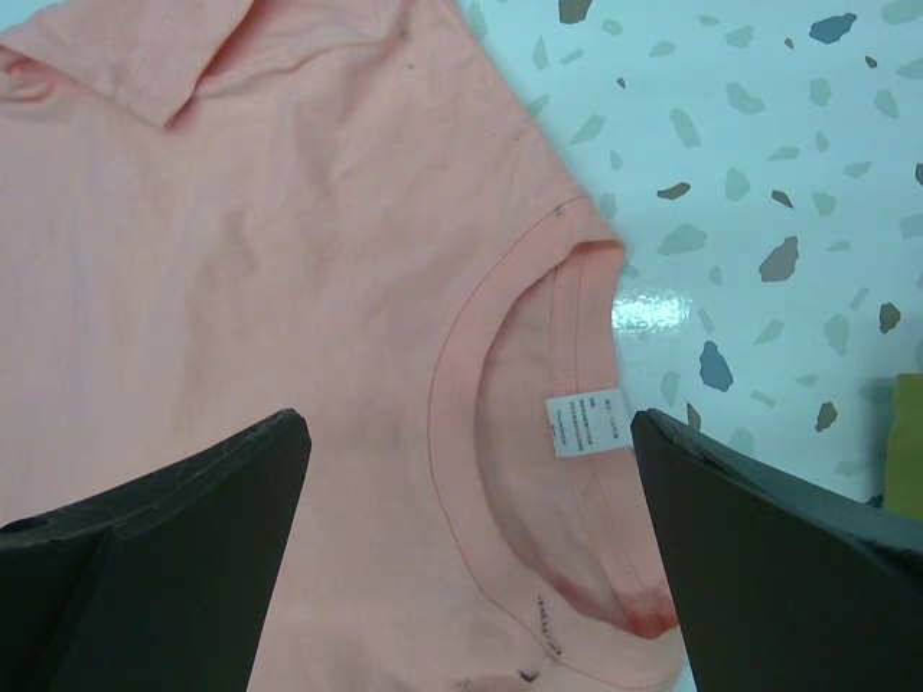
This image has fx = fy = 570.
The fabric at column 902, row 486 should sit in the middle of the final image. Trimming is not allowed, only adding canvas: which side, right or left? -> right
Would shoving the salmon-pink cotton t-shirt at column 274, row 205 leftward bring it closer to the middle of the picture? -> no
